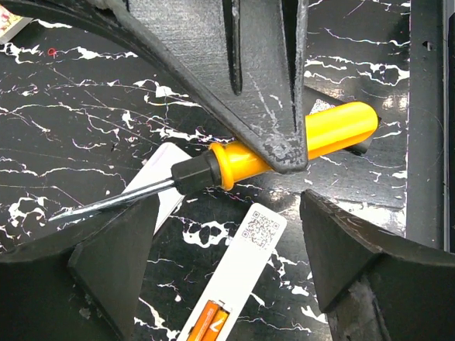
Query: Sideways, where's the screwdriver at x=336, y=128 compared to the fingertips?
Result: For the screwdriver at x=336, y=128: 1.7 in to the right.
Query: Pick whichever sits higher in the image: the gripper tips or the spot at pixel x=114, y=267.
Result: The gripper tips are higher in the image.
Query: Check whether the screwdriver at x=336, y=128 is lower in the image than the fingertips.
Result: No.
